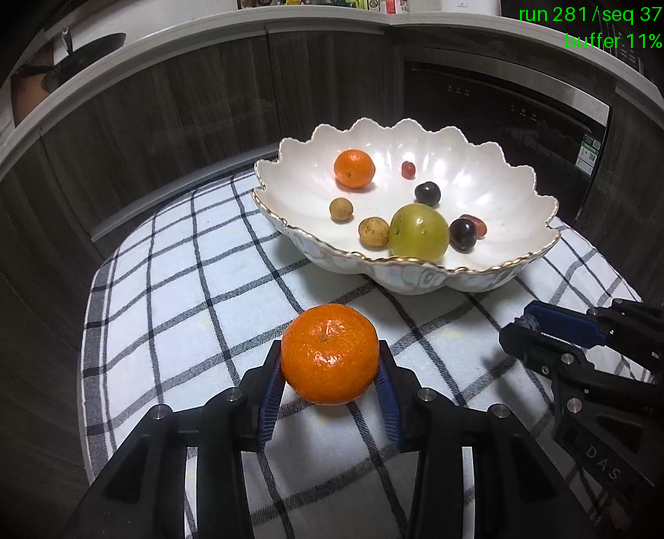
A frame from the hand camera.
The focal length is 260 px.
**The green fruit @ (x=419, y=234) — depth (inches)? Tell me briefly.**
It's 6.6 in away.

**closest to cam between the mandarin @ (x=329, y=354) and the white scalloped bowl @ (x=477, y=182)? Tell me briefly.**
The mandarin is in front.

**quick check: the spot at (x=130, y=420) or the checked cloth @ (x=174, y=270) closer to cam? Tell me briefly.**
The spot at (x=130, y=420) is nearer.

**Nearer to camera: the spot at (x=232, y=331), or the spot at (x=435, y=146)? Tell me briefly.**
It looks like the spot at (x=232, y=331) is nearer.

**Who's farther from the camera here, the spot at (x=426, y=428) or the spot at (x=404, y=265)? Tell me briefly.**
The spot at (x=404, y=265) is more distant.

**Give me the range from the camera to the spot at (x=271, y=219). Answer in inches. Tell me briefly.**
Looks like 6.8 in.

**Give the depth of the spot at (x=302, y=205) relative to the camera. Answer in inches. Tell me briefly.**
Looks like 9.6 in.

